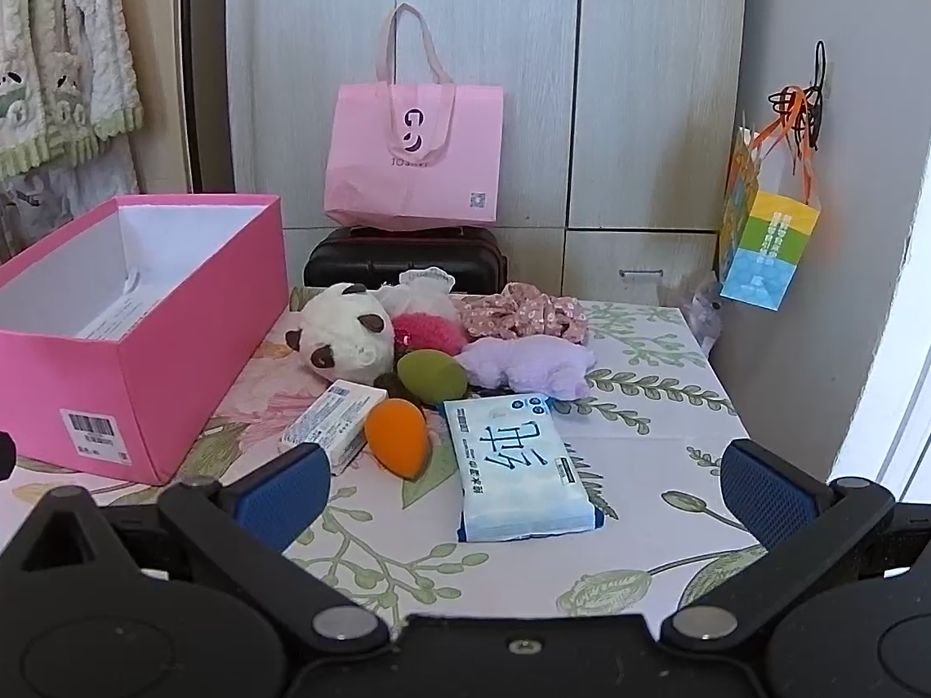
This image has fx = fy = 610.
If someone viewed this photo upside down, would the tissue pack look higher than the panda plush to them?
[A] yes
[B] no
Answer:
[A] yes
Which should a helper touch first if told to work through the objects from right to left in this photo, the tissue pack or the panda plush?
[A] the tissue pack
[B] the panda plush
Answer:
[A] the tissue pack
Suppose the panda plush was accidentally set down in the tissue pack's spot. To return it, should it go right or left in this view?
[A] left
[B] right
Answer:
[A] left
